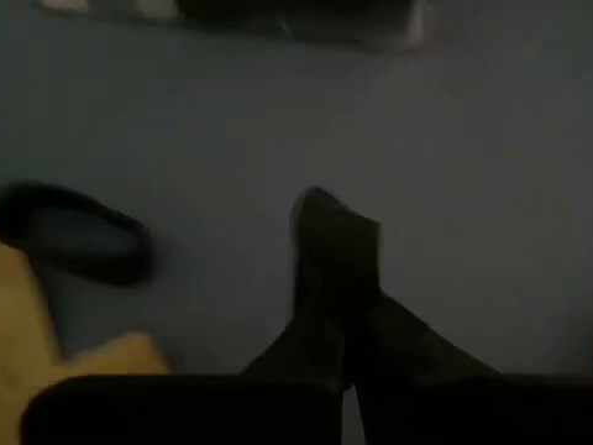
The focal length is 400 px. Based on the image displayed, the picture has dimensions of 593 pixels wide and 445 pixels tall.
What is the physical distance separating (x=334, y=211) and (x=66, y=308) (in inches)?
3.72

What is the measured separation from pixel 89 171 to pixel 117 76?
56 millimetres

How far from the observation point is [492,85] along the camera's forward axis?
0.191 meters

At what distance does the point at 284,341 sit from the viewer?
6.9cm

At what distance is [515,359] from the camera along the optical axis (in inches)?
4.95

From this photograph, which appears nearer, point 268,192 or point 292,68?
point 268,192

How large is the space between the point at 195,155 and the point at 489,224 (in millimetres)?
119

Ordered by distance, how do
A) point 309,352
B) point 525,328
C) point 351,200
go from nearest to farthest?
point 309,352 < point 525,328 < point 351,200

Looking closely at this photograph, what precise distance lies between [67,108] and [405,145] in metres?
0.148

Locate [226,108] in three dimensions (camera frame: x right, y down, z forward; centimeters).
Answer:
(-3.1, -5.1, 18.0)

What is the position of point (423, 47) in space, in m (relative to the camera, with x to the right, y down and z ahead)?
(0.065, -0.090, 0.205)

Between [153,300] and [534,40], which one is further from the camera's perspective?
[534,40]

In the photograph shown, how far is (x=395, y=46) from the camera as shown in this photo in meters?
0.205

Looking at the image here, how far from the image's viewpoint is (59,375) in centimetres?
11.3

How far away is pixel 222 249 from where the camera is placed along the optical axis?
0.474ft

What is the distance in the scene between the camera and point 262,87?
18.8 cm

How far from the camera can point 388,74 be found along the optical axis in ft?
0.637
